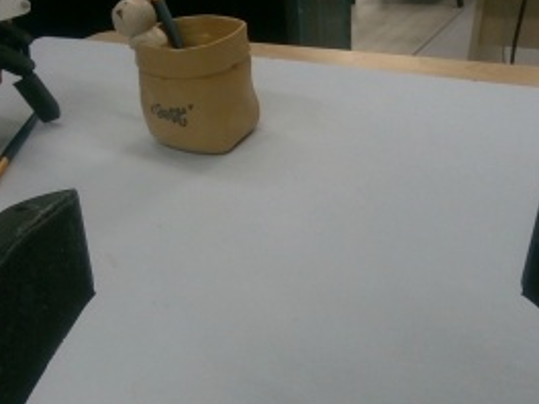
depth to the pen near (19, 139) - 36.6 cm
the pencil pot near (199, 98) to the pen near (19, 139) dist - 18.0 cm
the pencil pot width across - 7.5 cm
the pencil pot depth estimate - 28.9 cm
